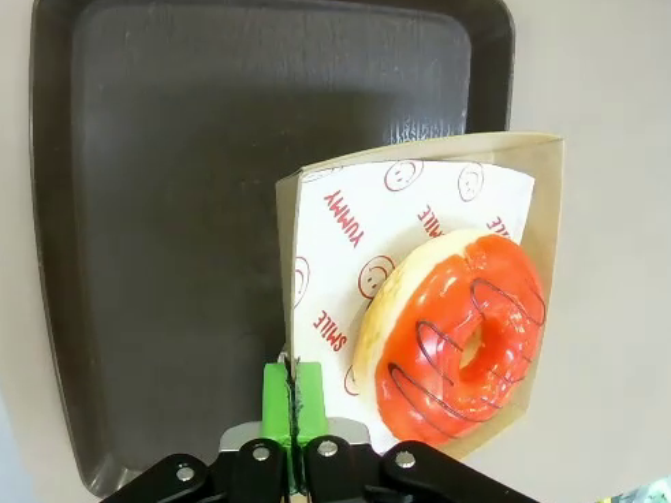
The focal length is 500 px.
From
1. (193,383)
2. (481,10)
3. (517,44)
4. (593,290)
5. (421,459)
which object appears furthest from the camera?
(593,290)

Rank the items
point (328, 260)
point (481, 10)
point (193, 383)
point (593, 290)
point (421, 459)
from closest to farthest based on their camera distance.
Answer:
1. point (421, 459)
2. point (328, 260)
3. point (481, 10)
4. point (193, 383)
5. point (593, 290)

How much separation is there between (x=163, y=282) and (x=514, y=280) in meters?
0.224

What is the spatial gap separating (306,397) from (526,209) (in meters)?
0.110

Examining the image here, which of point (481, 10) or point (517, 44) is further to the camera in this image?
point (517, 44)

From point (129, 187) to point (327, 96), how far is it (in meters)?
0.135

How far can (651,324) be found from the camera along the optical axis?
15.87 inches

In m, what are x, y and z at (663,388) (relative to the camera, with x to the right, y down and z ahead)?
(0.358, 0.149, 0.440)

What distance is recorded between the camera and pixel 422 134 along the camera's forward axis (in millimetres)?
306

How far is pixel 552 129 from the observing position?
0.323 meters

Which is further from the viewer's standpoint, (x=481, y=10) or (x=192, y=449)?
(x=192, y=449)

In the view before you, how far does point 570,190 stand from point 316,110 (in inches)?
7.80

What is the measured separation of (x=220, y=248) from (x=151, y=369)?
106 millimetres

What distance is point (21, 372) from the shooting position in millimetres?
314

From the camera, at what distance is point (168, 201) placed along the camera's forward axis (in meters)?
0.293

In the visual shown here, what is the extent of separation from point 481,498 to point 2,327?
344 millimetres

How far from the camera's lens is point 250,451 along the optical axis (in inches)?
4.11

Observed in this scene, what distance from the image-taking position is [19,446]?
33.4 cm

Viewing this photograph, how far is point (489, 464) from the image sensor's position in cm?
41.8

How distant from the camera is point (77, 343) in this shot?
0.306m

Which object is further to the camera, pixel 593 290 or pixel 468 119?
pixel 593 290

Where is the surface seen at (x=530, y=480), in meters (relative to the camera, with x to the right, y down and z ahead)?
(0.202, 0.231, 0.440)

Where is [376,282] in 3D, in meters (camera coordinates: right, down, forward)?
(0.013, 0.010, 0.159)
